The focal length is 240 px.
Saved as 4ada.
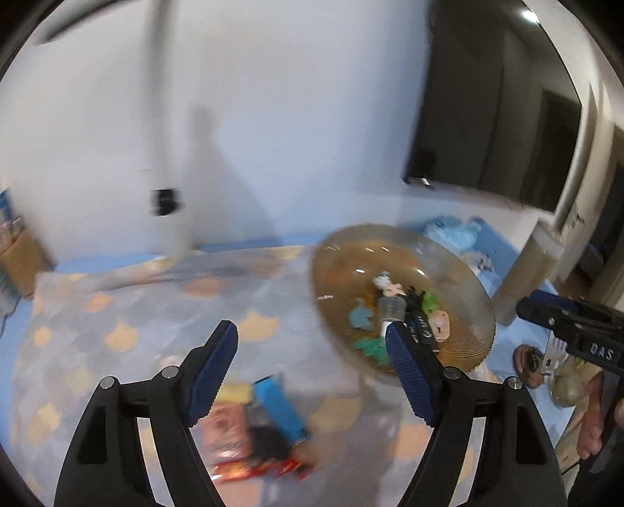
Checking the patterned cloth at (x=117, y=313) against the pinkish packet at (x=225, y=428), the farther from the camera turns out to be the patterned cloth.
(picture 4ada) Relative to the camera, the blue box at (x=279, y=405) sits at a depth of 8.2 inches.
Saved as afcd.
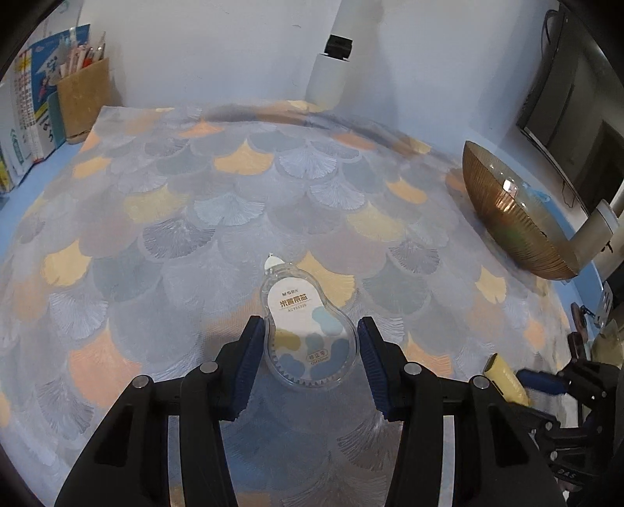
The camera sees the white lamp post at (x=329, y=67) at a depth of 8.5 inches.
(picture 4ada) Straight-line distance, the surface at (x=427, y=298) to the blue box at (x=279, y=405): 10.1 inches.
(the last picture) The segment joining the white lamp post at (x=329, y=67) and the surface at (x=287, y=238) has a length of 8.8 inches.
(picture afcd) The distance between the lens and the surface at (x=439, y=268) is 7.5 inches.
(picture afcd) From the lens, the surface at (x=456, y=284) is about 7.2 inches away.
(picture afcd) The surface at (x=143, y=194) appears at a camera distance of 6.4 inches.
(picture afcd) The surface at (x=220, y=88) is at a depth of 11.1 inches.
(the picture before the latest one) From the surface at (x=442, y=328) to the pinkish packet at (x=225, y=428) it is 11.9 inches.
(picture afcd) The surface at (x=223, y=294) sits 5.2 inches from the camera.
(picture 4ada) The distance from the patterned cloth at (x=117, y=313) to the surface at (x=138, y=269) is 2.8 inches.
